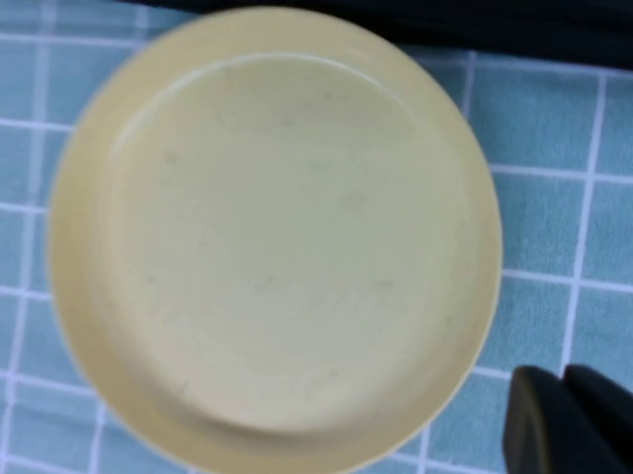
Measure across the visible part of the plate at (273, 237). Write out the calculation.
Actual size ~ 20.0 cm
Edge pixels: (48, 240), (500, 240)
Size in the image = 500 - 48 = 452 px
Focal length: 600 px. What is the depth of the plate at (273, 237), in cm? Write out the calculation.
Distance = focal length * actual size / size in the image = 600 * 20.0 / 452 = 26.5 cm
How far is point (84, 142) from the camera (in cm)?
28.1
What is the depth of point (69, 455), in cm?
29.2
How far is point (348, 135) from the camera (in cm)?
25.8
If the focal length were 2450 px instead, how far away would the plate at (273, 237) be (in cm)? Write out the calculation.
Distance = focal length * actual size / size in the image = 2450 * 20.0 / 452 = 108.4 cm
